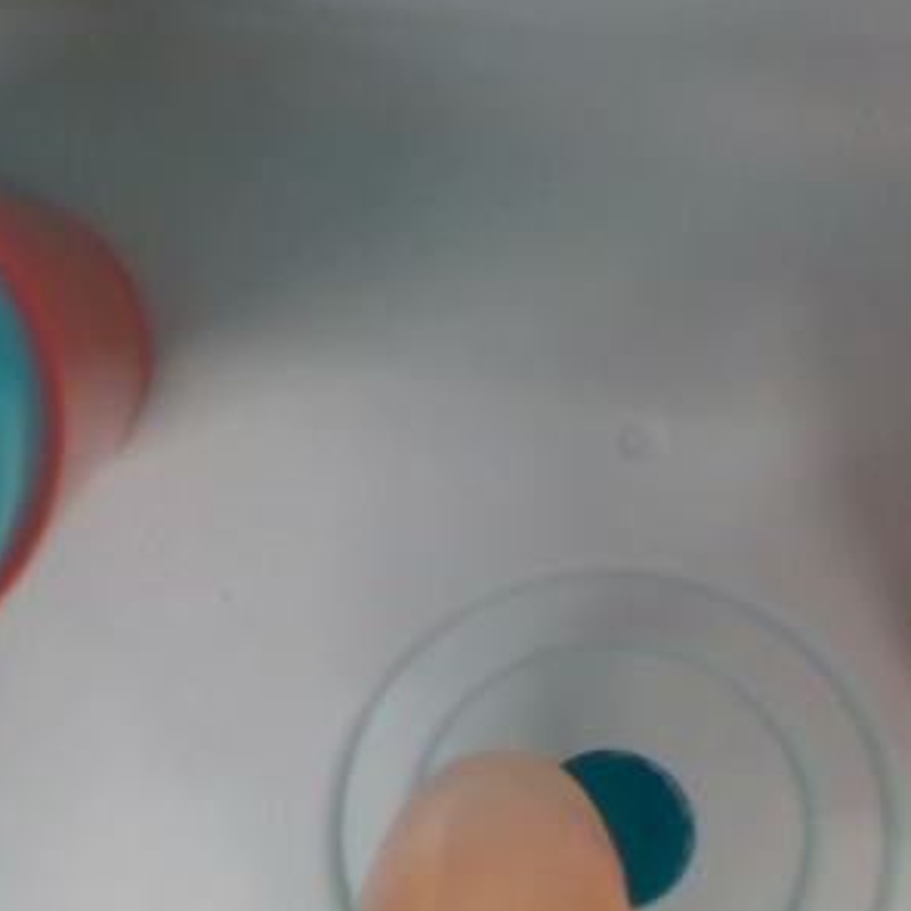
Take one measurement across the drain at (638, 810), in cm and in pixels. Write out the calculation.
Real size ≈ 1.6 cm
Edge pixels: (610, 753), (675, 882)
Apparent size = √((675 - 610)² + (882 - 753)²) = 144 px
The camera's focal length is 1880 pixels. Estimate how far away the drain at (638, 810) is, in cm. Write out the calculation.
Depth = focal length · real size / apparent size = 1880 · 1.6 / 144 = 20.9 cm
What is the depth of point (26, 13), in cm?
17.8
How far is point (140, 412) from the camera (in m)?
0.19
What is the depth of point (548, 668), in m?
0.20
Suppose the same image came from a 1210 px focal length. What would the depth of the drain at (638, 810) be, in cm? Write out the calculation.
Depth = focal length · real size / apparent size = 1210 · 1.6 / 144 = 13.4 cm
